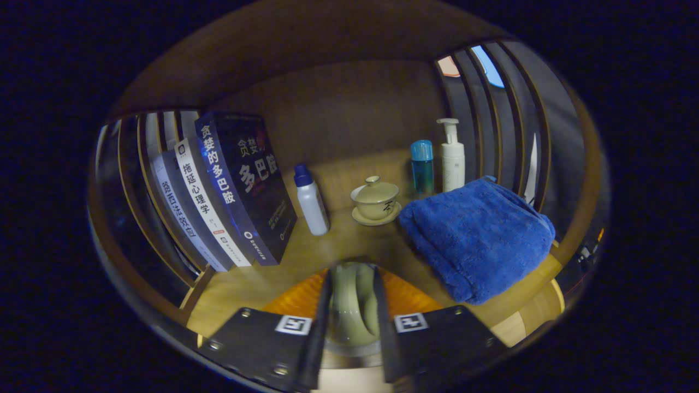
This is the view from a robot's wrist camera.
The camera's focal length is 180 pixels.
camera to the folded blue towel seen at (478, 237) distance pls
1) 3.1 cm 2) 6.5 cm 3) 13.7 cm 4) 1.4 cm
3
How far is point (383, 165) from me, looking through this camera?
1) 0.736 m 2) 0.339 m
2
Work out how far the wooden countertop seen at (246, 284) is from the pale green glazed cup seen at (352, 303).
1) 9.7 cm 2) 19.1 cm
2
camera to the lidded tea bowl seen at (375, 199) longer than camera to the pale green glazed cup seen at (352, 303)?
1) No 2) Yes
2
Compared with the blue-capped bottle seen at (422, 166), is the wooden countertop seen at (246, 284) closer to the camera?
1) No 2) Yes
2
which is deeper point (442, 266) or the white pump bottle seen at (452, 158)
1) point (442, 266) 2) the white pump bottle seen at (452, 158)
2
